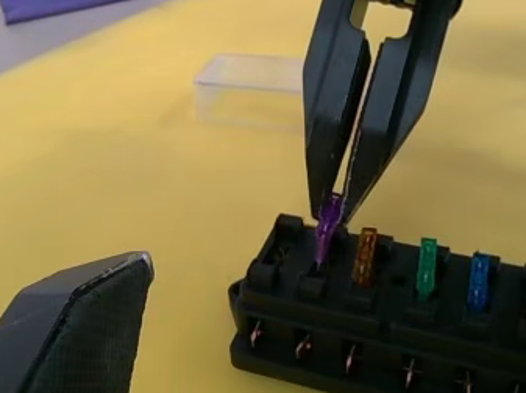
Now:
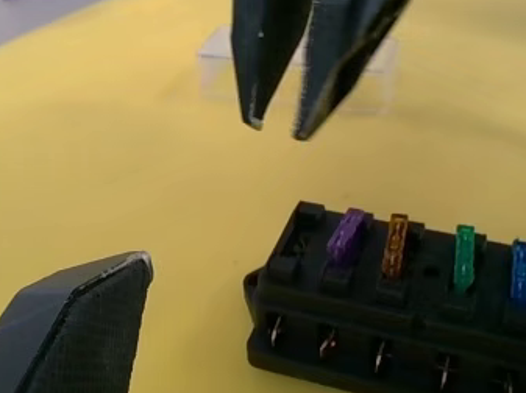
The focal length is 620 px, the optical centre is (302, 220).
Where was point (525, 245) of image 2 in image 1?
[483, 256]
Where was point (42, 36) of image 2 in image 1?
[44, 62]
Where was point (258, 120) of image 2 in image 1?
moved
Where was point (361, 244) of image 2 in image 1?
[334, 254]
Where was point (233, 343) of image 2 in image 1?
[217, 346]
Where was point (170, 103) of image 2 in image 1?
[164, 126]
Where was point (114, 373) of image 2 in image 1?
on the gripper
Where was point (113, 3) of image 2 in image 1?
[111, 31]
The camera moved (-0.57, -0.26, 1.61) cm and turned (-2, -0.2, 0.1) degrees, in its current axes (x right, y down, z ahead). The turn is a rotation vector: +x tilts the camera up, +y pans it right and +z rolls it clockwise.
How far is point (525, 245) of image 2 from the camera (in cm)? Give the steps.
Same point in image 1: (483, 256)
Lens distortion: small
Corrected for the turn = (483, 256) rotated by (2, 0.2, -0.1) degrees = (485, 234)
Parallax in x = 485 - 525 = -40 px
Pixels from centre = 485 - 302 = 183 px
Depth = (focal length * move right - pixels from centre * move ahead) / parallax = (620 * (-0.57) - 183 * 1.61) / (-40) = (-353.4 - 294.63) / (-40) = -648.03 / (-40) = 16.2 cm
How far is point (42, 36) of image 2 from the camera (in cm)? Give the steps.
Same point in image 1: (44, 62)
Lens distortion: small
Corrected for the turn = (44, 62) rotated by (2, 0.2, -0.1) degrees = (44, 39)
Parallax in y = 39 - 36 = 3 px, too small to triangulate
Depth: about 37.3 cm
